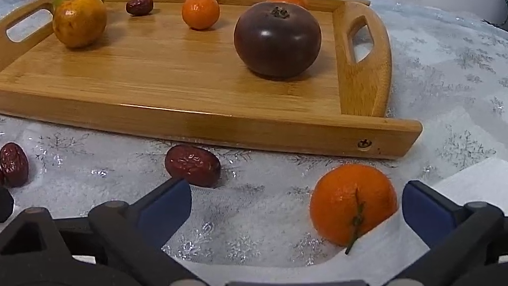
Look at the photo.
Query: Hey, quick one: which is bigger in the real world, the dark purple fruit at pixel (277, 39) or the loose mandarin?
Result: the dark purple fruit
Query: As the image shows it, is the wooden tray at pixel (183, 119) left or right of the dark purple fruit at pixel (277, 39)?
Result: left
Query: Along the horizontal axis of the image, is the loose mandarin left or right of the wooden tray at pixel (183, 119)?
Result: right
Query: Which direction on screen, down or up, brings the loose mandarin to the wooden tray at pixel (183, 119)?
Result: up
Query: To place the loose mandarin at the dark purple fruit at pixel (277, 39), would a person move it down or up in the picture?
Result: up
